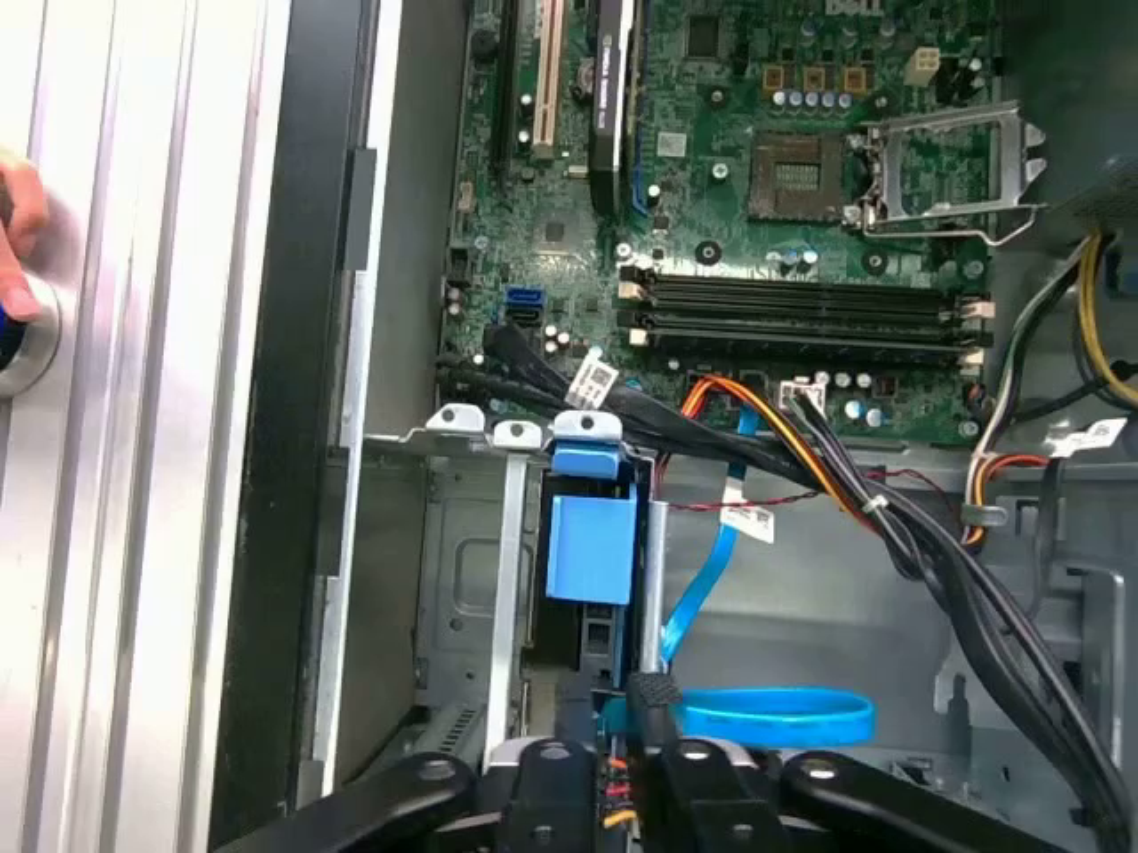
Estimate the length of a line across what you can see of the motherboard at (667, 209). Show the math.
Actual size: about 23.5 cm
Edge pixels: (456, 200), (987, 223)
Apparent size = sqrt((987 - 456)^2 + (223 - 200)^2) = 531 px
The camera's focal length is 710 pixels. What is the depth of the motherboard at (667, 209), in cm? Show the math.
Distance = focal length * actual size / apparent size = 710 * 23.5 / 531 = 31.4 cm
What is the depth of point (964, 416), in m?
0.31
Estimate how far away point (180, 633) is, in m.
0.35
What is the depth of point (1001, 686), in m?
0.20
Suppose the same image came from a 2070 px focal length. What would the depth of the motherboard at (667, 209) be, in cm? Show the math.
Distance = focal length * actual size / apparent size = 2070 * 23.5 / 531 = 91.6 cm
